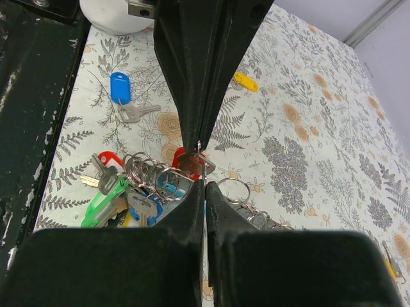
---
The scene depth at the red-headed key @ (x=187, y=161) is 16.0 centimeters.
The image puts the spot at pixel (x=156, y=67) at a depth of 33.7 centimeters.
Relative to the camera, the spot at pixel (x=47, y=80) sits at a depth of 25.5 centimeters.
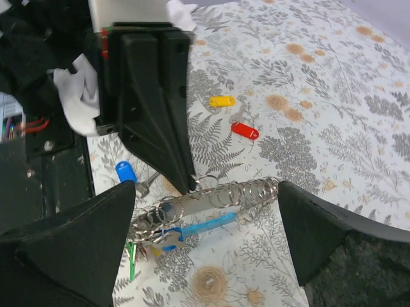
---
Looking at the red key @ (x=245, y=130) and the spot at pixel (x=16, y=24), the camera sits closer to the spot at pixel (x=16, y=24).
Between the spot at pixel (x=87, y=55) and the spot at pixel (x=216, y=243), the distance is 25.3 centimeters.
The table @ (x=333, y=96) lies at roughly 47.0 centimeters from the camera.
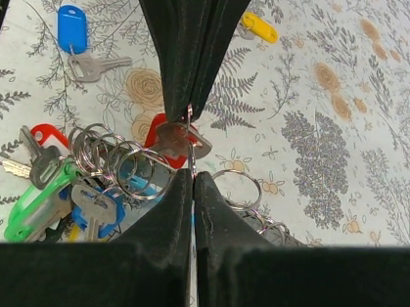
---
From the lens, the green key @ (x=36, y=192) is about 21.2 centimeters away.
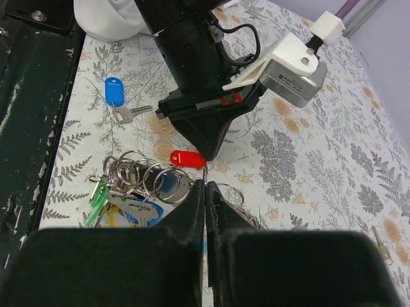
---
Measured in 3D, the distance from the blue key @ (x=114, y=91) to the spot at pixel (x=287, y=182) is 27.3 centimeters.
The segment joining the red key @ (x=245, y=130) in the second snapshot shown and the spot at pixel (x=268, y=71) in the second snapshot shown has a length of 16.8 centimeters.
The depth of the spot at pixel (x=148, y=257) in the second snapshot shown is 30.6 centimeters.
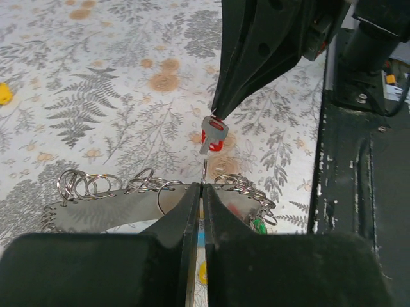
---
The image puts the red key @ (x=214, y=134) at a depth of 21.7 centimeters.
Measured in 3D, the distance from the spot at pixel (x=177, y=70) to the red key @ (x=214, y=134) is 22.1 centimeters.
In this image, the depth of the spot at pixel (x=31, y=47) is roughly 42.3 centimeters.
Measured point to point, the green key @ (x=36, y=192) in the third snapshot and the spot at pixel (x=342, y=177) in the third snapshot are 28.4 centimeters apart.
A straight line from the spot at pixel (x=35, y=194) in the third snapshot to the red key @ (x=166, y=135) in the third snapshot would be 9.9 centimeters long.
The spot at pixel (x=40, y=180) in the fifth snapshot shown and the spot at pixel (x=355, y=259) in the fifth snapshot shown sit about 33.4 centimeters from each other.
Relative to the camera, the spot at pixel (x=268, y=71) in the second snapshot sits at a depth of 50.5 centimeters.
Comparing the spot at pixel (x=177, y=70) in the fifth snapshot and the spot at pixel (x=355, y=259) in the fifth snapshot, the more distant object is the spot at pixel (x=177, y=70) in the fifth snapshot.
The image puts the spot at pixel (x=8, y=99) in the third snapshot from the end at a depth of 24.2 centimeters.
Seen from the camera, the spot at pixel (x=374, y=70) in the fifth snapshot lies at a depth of 37.5 centimeters.
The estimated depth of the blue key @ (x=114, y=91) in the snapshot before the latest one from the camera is 31.5 centimeters.
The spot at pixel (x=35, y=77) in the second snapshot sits 34.5 centimeters from the camera.
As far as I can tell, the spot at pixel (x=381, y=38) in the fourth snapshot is 69.6 centimeters from the camera.
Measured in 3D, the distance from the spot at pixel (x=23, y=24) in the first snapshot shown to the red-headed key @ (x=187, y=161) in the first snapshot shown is 26.4 centimeters.
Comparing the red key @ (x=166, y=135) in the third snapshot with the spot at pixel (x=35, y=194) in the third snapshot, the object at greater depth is the spot at pixel (x=35, y=194) in the third snapshot.
